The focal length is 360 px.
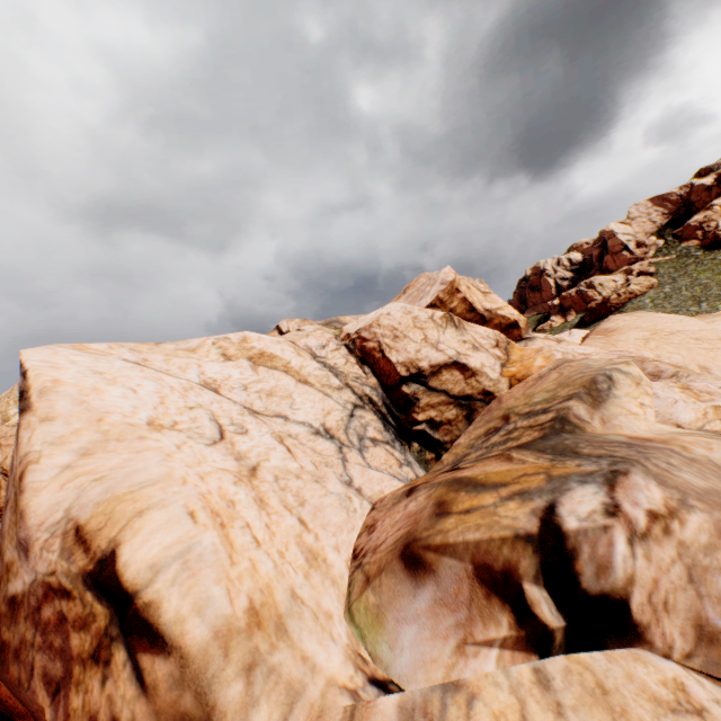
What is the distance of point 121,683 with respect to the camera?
15.7 feet

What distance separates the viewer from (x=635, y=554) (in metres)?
4.97

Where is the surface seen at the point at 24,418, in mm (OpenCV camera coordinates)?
(-6879, 1187, 7375)

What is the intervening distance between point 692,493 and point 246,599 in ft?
23.1

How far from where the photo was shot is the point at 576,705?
14.8 feet

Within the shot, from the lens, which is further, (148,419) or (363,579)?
(148,419)

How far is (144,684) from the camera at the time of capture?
4.61 metres

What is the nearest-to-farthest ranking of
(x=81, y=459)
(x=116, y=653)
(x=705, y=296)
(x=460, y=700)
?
(x=460, y=700)
(x=116, y=653)
(x=81, y=459)
(x=705, y=296)

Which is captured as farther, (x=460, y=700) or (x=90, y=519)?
(x=90, y=519)

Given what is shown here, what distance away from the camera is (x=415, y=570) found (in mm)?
6414

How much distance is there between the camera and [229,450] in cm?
988

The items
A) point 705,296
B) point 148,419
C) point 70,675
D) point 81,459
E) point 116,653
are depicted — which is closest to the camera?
point 116,653

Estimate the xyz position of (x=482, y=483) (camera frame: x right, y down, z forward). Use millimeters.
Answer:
(2506, 2529, 7391)

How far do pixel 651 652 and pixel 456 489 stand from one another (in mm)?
3558

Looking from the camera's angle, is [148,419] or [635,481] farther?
[148,419]

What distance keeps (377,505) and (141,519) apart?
20.6 feet

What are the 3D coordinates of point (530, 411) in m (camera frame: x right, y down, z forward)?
(5.36, 1.62, 11.39)

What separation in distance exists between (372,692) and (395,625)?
119cm

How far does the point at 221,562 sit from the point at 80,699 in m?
2.51

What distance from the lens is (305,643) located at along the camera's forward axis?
5.29 metres

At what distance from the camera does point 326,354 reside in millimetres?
18406

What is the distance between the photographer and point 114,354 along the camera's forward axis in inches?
461

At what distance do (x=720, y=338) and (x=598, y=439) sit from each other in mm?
20285
